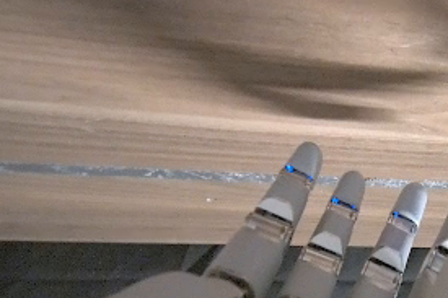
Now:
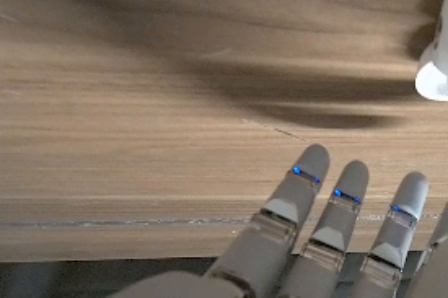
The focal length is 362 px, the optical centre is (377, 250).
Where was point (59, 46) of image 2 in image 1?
out of view
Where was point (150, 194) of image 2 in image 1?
[72, 101]
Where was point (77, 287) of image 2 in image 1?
[9, 275]
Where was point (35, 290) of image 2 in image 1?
out of view
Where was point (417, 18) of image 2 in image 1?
out of view
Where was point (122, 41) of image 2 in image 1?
out of view
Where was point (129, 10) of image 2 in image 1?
out of view
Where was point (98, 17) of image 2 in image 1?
out of view
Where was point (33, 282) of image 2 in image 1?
out of view
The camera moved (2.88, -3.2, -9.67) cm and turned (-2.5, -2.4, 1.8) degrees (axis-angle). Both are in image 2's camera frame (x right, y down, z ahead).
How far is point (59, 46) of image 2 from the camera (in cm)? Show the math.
Same point in image 1: out of view, so can't triangulate
Depth by eye: about 12.6 cm
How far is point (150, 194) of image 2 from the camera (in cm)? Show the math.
Same point in image 1: (72, 101)
Lens distortion: small, but non-square pixels can throw off triangulation
Depth by eye: about 28.2 cm
